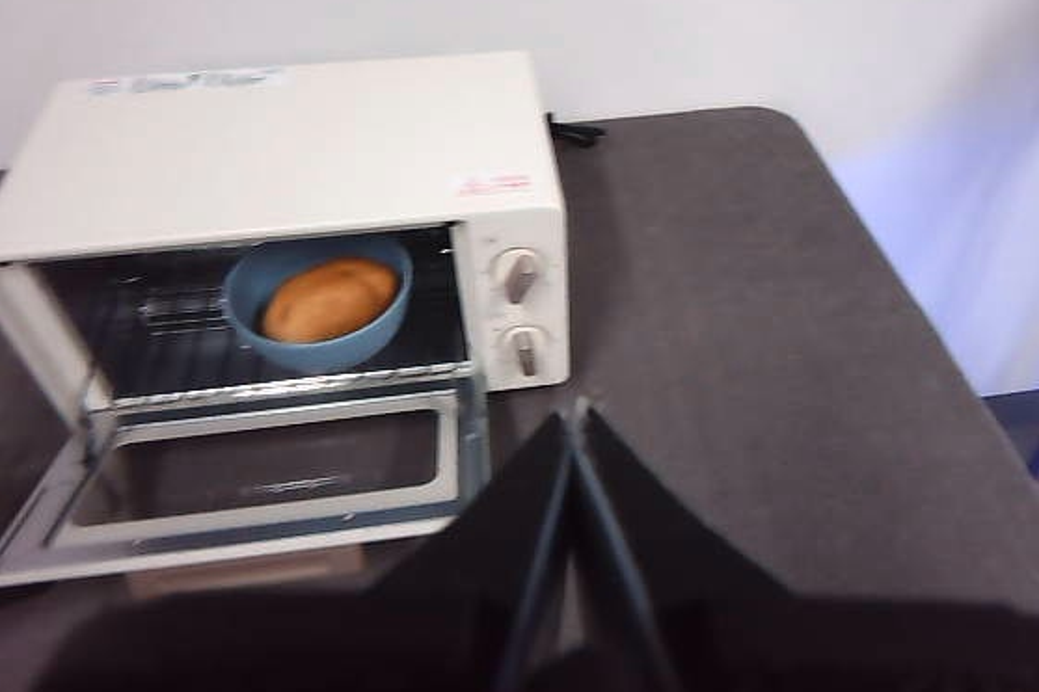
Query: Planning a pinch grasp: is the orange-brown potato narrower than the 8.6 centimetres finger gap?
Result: Yes
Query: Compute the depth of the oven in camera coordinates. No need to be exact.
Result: 59 centimetres
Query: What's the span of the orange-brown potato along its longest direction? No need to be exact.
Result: 10 centimetres
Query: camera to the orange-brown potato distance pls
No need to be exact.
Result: 57 centimetres
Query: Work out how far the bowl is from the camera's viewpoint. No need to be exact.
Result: 59 centimetres
